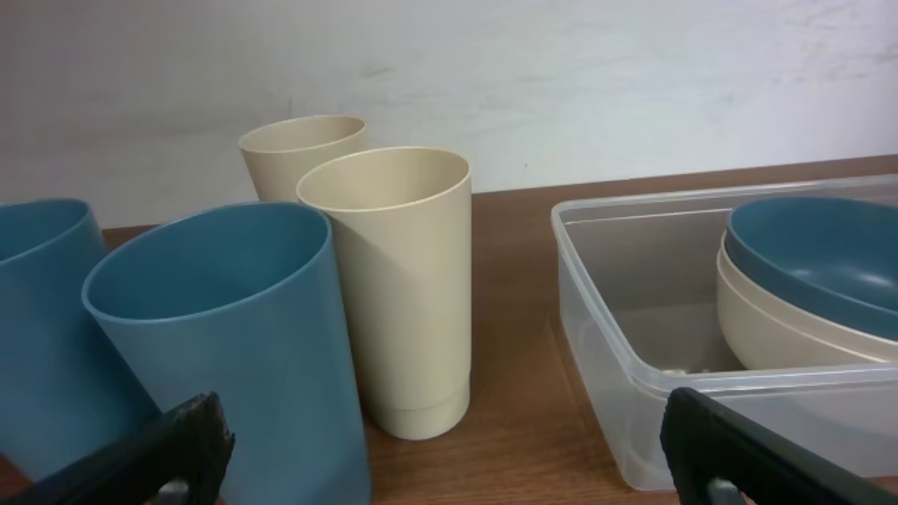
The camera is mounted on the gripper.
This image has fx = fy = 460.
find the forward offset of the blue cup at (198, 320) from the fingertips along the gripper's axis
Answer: 6.0 centimeters
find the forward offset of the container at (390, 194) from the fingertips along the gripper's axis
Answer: 20.7 centimeters
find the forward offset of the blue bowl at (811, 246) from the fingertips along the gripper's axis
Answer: 24.5 centimeters
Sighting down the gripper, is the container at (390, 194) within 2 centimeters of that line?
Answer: No
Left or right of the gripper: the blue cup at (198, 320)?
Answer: Left
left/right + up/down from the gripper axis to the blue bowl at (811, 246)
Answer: Right: 27.8 centimeters and down: 7.6 centimeters
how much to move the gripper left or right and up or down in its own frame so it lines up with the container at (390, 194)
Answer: Left: 3.8 centimeters and down: 2.2 centimeters
